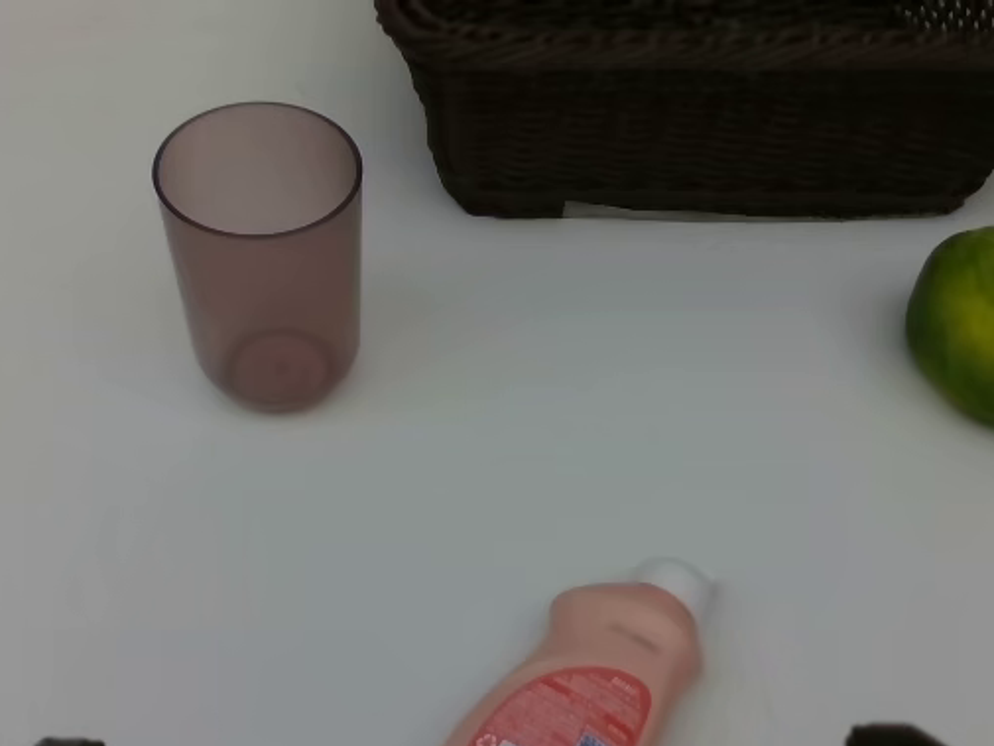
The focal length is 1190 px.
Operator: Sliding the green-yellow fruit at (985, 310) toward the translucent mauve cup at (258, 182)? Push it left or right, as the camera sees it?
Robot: Left.
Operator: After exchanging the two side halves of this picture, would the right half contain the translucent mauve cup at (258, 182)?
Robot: Yes.
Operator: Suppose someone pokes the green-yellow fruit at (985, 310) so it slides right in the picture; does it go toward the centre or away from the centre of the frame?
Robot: Away from the centre.
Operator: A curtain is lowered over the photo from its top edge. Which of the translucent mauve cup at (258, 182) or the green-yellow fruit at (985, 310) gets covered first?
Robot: The translucent mauve cup.
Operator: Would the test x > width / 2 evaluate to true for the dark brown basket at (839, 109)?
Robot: Yes.
